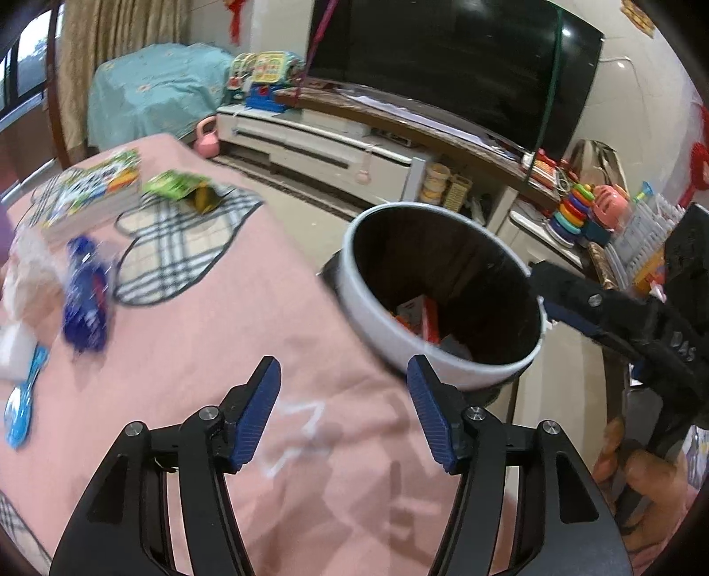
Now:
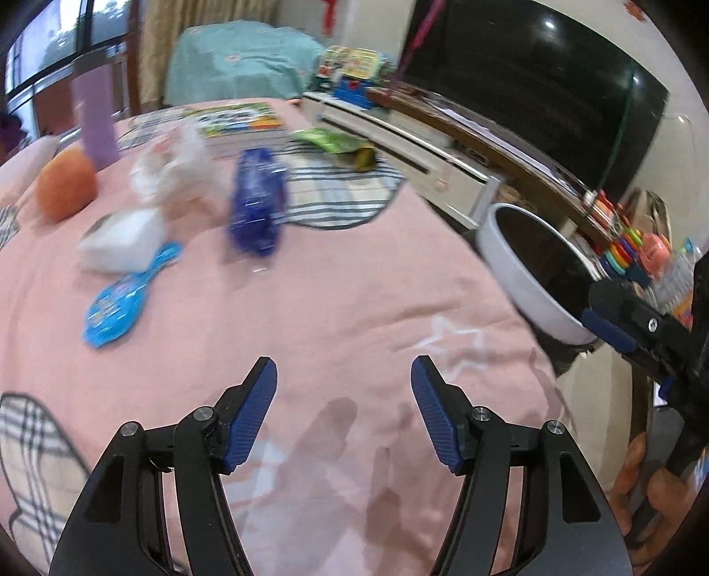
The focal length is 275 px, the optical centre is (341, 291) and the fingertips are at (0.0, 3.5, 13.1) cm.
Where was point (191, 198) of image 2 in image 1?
[55, 292]
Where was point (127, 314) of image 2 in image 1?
[23, 421]
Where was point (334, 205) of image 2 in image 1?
[167, 269]
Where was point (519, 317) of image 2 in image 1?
[385, 372]
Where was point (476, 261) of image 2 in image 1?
[322, 304]
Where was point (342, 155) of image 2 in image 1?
[184, 199]
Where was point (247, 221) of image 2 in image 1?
[70, 326]
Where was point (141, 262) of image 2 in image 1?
[22, 373]
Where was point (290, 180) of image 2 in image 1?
[134, 246]
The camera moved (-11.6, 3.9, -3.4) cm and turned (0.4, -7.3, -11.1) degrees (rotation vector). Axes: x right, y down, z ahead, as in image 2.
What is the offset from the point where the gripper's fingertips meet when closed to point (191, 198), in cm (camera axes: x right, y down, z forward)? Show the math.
In image 1: (55, 292)
Lens distortion: too large to triangulate
Estimated depth ≈ 19.7 cm
Right of the camera ≈ -12.6 cm
Down from the camera ≈ -7.9 cm
Offset = (right, down, depth) - fingertips = (-12.6, -7.9, 19.7) - (0.0, 3.5, 13.1) = (-12.6, -11.4, 6.6) cm
Between the fingers? no
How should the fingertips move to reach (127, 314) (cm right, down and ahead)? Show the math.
In image 1: (23, 421)
Lens distortion: too large to triangulate
Estimated depth ≈ 14.1 cm
Right of the camera ≈ -14.2 cm
Down from the camera ≈ 1.5 cm
Offset = (right, down, depth) - fingertips = (-14.2, 1.5, 14.1) - (0.0, 3.5, 13.1) = (-14.2, -2.0, 1.0) cm
Between the fingers? no
